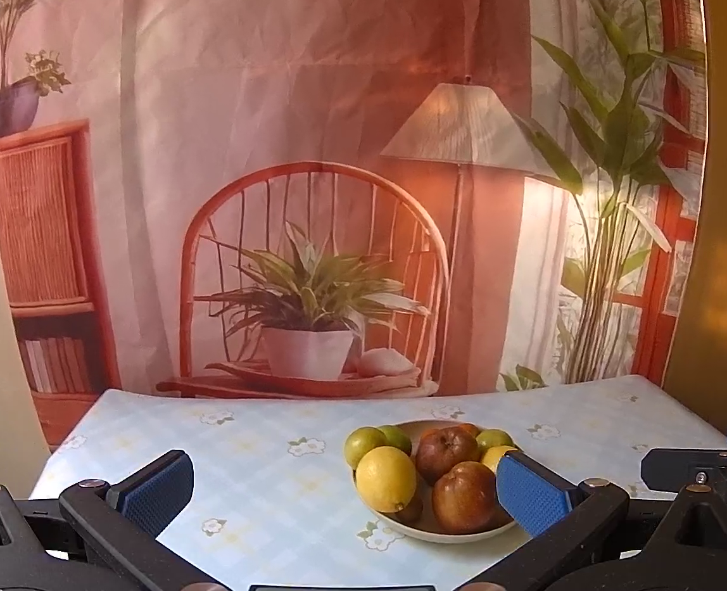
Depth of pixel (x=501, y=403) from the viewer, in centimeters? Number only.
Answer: 64.9
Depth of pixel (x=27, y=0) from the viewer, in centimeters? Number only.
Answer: 49.5
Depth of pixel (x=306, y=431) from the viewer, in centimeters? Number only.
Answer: 56.5
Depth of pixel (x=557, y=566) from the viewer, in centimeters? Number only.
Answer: 6.4
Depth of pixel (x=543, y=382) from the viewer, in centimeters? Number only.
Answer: 80.5
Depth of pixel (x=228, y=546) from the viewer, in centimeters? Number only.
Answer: 36.8
